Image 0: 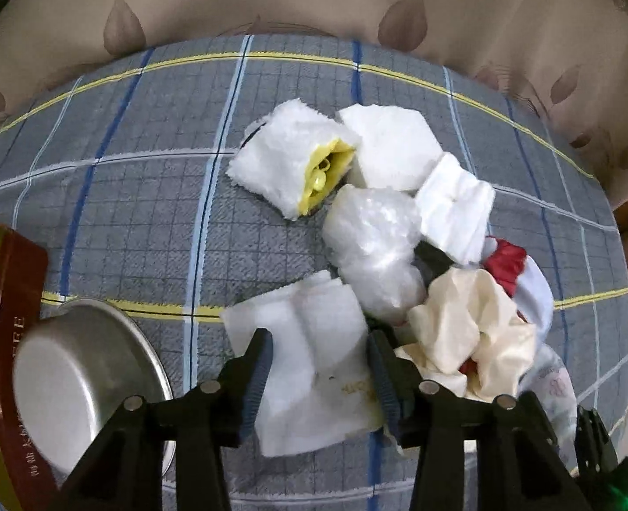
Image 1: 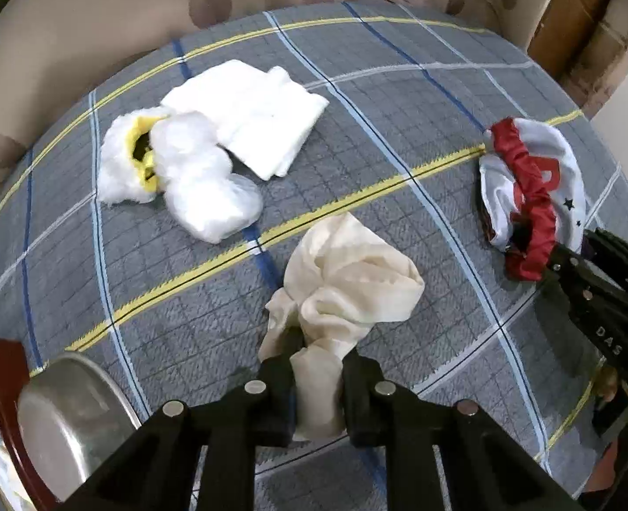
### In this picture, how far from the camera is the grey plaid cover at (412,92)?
Approx. 7.5 inches

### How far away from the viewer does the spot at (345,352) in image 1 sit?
Approx. 4.0 inches

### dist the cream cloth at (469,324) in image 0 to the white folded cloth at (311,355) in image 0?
Approx. 2.8 inches

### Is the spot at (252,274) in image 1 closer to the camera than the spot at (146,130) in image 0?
Yep

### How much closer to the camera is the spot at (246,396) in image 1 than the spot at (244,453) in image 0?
1.6 inches

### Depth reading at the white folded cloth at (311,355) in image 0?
Approx. 4.6 inches

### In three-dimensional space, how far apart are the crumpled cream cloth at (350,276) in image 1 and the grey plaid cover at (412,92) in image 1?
Approx. 7.3 inches

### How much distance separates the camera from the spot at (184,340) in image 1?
Approx. 5.0 inches

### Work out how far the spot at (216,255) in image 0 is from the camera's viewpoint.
Approx. 5.8 inches

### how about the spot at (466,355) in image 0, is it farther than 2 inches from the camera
Yep

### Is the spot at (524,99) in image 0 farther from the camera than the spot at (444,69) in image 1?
Yep

